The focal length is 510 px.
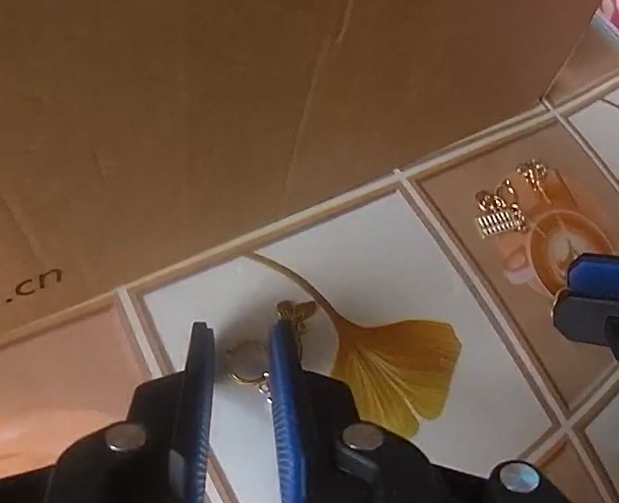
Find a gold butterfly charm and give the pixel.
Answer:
(298,314)

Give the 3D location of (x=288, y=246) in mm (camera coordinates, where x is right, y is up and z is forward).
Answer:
(-6, 1, 144)

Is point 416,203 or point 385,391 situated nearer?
point 385,391

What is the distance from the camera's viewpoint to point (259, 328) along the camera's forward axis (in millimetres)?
131

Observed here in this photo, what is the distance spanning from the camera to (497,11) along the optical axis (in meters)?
0.115

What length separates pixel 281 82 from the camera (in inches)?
3.66

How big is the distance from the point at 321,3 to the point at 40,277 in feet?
0.270

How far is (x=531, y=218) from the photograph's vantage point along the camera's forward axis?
168mm

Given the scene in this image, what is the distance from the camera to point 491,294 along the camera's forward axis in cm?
14.9

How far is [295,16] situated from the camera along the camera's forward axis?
0.260 feet

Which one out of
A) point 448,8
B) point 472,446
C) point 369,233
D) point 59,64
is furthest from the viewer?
point 369,233

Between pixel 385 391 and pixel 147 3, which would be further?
pixel 385 391

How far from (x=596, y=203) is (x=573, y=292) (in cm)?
6.0

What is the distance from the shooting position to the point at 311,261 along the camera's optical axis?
0.470 ft

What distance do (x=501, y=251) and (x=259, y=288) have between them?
0.262 ft

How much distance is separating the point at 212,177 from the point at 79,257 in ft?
0.115

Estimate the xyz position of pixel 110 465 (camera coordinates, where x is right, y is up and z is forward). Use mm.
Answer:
(-29, -34, 69)

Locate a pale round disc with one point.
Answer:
(246, 362)

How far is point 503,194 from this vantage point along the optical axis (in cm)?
17.1
